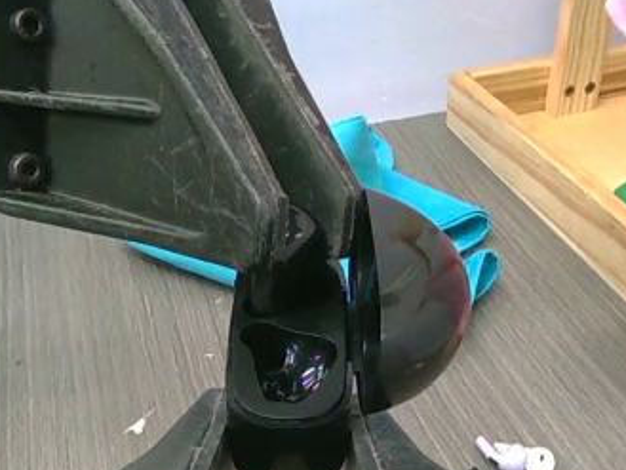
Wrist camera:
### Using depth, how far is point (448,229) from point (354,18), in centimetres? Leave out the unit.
27.2

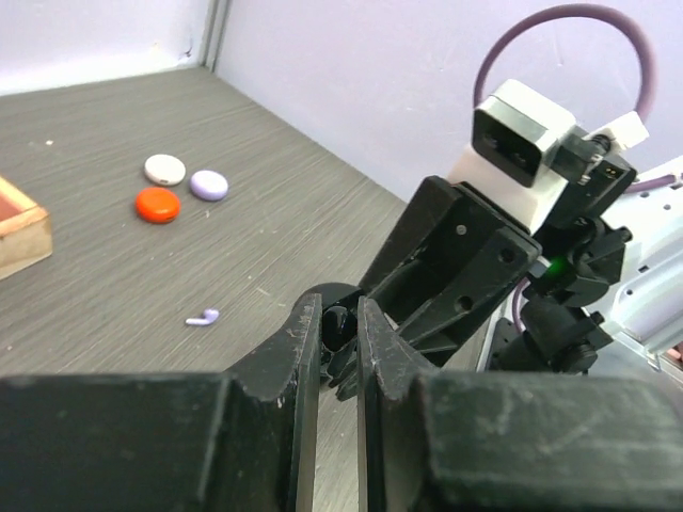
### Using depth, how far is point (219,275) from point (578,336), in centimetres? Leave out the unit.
39.2

